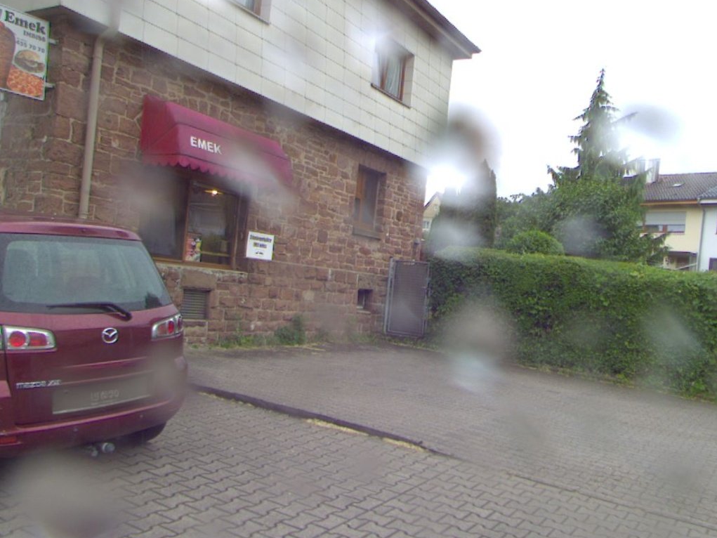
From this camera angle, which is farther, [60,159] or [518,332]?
[518,332]

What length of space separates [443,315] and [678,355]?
4.50 metres

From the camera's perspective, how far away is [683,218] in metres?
41.1

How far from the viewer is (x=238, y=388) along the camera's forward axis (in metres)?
7.27

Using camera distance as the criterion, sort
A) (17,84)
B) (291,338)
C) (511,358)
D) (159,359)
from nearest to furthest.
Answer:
(159,359)
(17,84)
(291,338)
(511,358)

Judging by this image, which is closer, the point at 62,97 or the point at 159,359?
the point at 159,359

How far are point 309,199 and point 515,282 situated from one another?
4188 millimetres

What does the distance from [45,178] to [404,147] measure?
26.1 feet

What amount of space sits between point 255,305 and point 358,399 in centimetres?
451

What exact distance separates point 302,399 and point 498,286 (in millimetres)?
7086

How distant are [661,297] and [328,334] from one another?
19.7 ft

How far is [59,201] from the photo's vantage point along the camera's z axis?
853cm

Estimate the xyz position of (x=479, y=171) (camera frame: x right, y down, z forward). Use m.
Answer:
(7.14, -5.51, 40.36)

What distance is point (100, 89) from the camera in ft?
29.3

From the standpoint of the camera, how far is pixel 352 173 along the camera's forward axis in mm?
13679

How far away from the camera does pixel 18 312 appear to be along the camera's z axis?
376 cm

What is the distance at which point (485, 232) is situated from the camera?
3982 cm

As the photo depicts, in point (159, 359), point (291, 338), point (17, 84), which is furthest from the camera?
point (291, 338)

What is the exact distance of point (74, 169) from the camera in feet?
28.4

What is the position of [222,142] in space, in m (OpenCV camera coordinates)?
(-1.84, -1.64, 9.67)

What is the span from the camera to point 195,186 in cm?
1061

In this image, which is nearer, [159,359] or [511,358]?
[159,359]

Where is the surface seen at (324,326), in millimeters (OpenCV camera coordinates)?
(-617, 1046, 12952)
